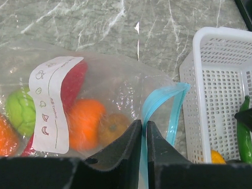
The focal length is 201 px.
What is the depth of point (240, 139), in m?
0.451
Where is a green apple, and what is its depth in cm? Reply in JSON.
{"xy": [21, 111], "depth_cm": 24.1}
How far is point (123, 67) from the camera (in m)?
0.373
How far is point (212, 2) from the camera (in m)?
0.500
